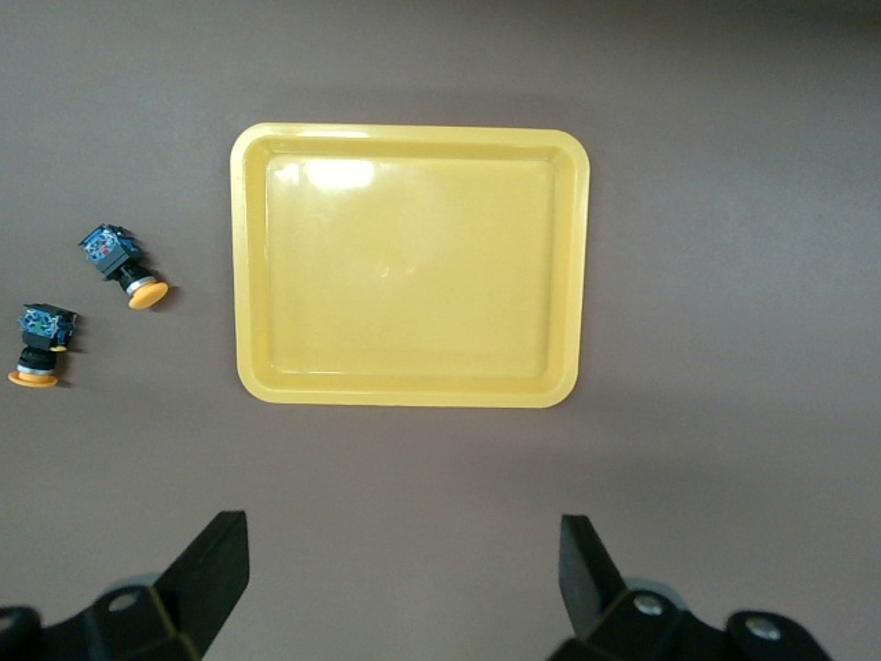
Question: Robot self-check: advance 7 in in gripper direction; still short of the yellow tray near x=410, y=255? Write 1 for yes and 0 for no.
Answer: 1

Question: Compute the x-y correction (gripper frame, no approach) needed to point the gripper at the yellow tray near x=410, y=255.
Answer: left: 0.7 in, then up: 3.7 in

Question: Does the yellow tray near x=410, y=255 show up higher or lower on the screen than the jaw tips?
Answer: higher

